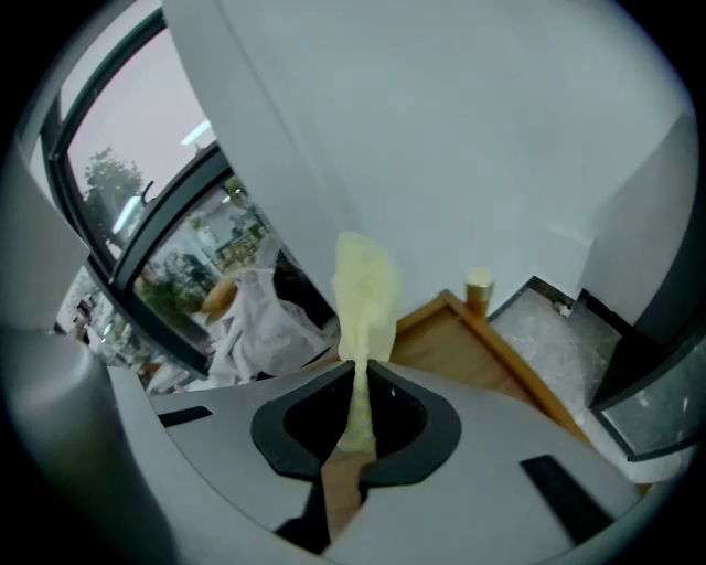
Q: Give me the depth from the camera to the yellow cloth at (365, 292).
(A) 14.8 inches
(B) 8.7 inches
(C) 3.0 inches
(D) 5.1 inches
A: D
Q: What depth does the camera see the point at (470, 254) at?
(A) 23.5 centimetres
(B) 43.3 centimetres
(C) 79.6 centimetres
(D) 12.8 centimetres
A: B
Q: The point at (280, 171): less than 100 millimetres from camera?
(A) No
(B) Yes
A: A
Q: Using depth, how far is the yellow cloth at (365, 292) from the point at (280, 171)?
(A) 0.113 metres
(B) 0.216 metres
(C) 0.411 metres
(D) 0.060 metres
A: B
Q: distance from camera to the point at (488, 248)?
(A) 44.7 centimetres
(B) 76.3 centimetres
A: A
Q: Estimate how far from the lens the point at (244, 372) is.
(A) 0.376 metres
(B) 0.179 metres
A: A
